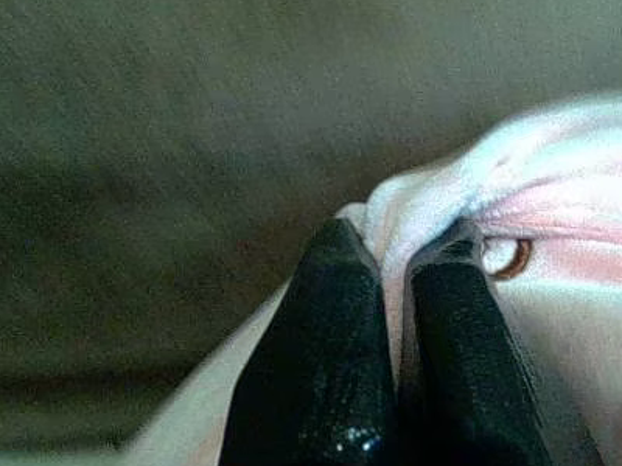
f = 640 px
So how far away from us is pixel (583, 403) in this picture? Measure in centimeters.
7.7
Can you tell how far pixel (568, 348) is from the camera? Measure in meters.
0.084
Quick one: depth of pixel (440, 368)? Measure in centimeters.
6.6
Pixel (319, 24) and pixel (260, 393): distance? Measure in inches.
4.0
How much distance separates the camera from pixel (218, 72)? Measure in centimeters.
13.9
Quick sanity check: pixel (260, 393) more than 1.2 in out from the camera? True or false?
true
